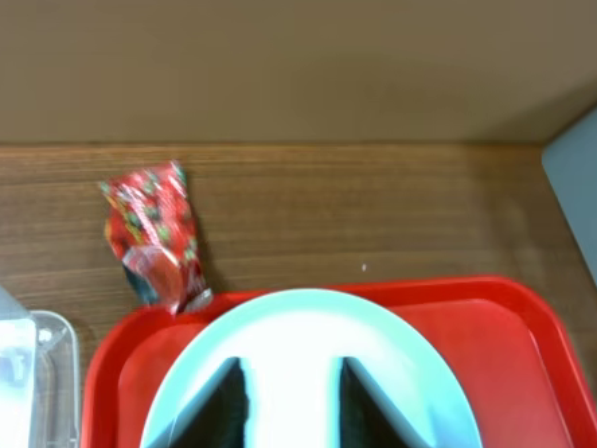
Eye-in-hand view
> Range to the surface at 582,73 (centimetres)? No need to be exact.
Around 31 centimeters.
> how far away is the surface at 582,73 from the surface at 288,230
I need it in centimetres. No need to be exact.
Around 24 centimeters.
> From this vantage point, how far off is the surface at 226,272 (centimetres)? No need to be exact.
Around 29 centimeters.
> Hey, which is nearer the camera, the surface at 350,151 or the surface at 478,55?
The surface at 478,55.
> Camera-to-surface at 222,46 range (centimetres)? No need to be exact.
Around 25 centimeters.
